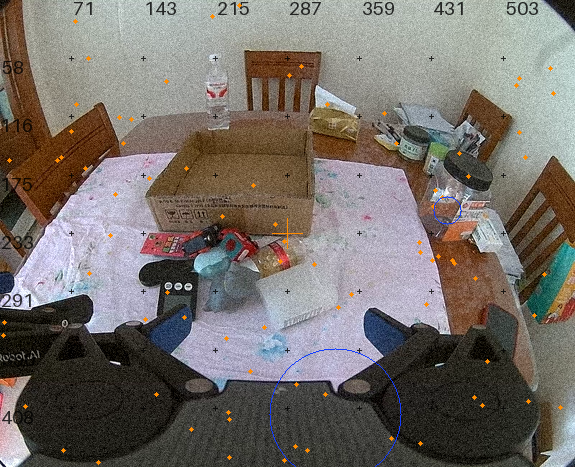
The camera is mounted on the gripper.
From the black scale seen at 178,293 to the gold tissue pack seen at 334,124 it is 554 mm.
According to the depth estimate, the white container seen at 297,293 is 308 mm from the camera.
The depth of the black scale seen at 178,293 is 329 mm.
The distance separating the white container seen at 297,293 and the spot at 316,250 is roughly 108 mm.
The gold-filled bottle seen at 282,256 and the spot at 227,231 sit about 86 mm from each other.
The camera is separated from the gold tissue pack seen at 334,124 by 630 mm.
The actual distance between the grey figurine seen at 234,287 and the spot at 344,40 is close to 1369 mm.
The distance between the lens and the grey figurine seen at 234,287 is 295 mm.
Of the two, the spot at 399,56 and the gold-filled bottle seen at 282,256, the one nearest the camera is the gold-filled bottle seen at 282,256.
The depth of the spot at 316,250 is 398 mm.
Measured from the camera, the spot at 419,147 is 556 mm away.
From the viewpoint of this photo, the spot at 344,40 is 1027 mm away.
